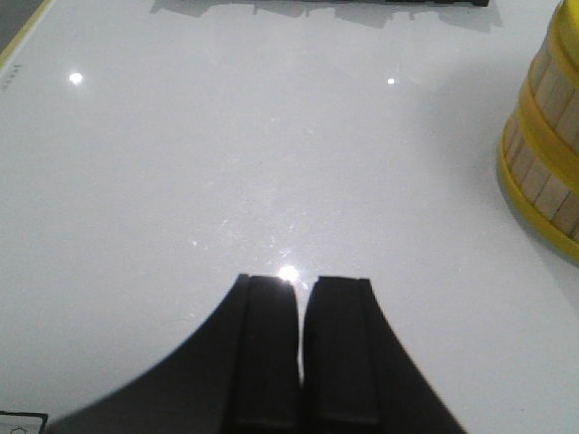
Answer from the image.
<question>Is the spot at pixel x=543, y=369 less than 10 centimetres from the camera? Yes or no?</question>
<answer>No</answer>
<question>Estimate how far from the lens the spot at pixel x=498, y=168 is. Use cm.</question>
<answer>41.0 centimetres</answer>
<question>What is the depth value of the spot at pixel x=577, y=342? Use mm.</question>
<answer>319 millimetres</answer>
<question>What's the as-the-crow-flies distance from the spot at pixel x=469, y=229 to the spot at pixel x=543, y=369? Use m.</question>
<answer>0.110 metres</answer>
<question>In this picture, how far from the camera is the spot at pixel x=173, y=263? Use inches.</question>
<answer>14.2 inches</answer>
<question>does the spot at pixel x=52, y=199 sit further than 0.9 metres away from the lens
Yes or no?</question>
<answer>No</answer>
